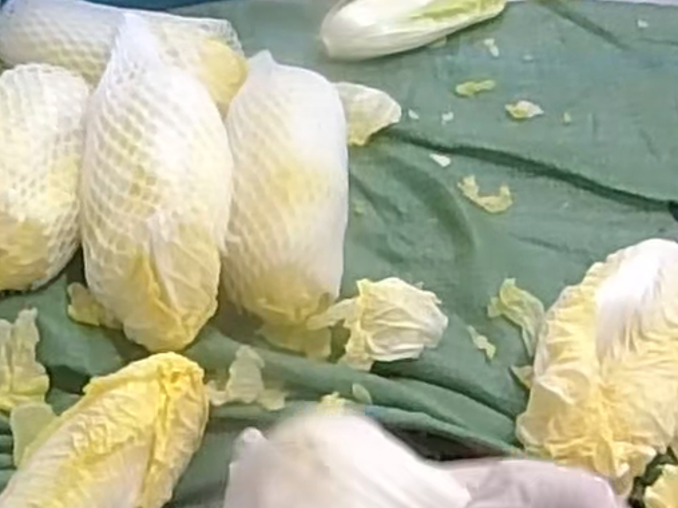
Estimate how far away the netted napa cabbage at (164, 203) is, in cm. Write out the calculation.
Endpoints: (145, 24), (145, 349)
Physical span ~ 24.9 cm
Span in the image = 349 - 24 = 325 px
Focal length ~ 930 px
Distance = focal length * physical span / span in the image = 930 * 24.9 / 325 = 71.3 cm
